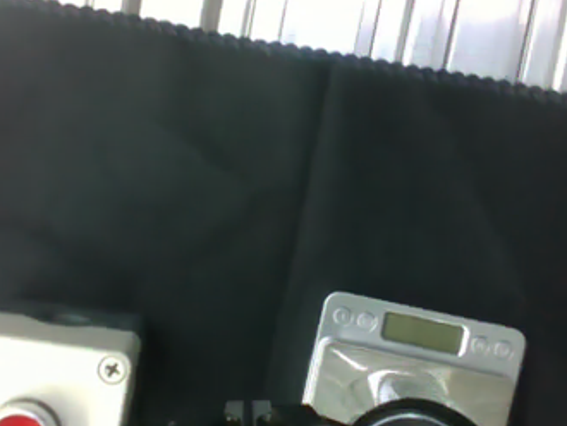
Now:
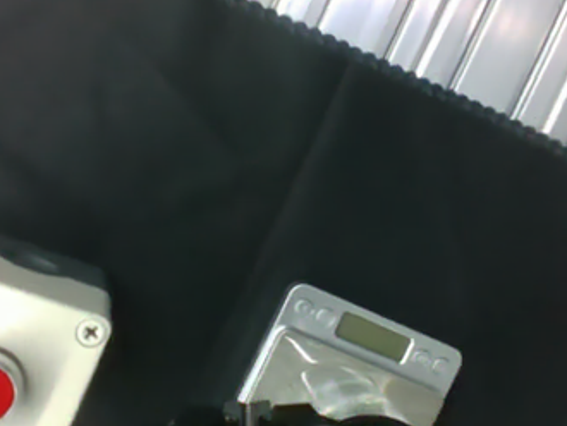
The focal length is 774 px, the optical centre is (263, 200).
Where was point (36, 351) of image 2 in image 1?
[64, 395]
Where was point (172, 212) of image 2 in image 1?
[194, 248]
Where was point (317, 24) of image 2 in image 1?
[291, 39]
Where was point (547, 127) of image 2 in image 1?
[556, 80]
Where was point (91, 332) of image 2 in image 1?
[113, 369]
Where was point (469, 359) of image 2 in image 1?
[534, 339]
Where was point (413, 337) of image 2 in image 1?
[465, 325]
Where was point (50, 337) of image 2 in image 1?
[75, 380]
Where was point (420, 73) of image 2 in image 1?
[406, 60]
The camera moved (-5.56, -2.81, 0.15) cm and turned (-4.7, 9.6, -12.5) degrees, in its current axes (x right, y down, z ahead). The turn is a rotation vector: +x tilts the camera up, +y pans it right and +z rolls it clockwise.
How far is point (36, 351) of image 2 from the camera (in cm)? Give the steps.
Match in image 1: (64, 395)
Lens distortion: small
Without the rotation = (64, 395) rotated by (4.7, -9.6, 12.5) degrees = (-110, 275)
Shift in x = -110 − 36 = -146 px
Pixels from centre = -110 − 263 = -373 px
Depth = (focal length × move right − pixels from centre × move ahead) / shift = (774 × (-5.56) − (-373) × 0.15) / (-146) = (-4303.44 − (-55.95)) / (-146) = -4247.49 / (-146) = 29.1 cm
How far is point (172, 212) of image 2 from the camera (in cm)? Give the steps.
Match in image 1: (194, 248)
Lens distortion: small
Without the rotation = (194, 248) rotated by (4.7, -9.6, 12.5) degrees = (59, 154)
Shift in x = 59 − 172 = -113 px
Pixels from centre = 59 − 263 = -204 px
Depth = (focal length × move right − pixels from centre × move ahead) / shift = (774 × (-5.56) − (-204) × 0.15) / (-113) = (-4303.44 − (-30.6)) / (-113) = -4272.84 / (-113) = 37.8 cm
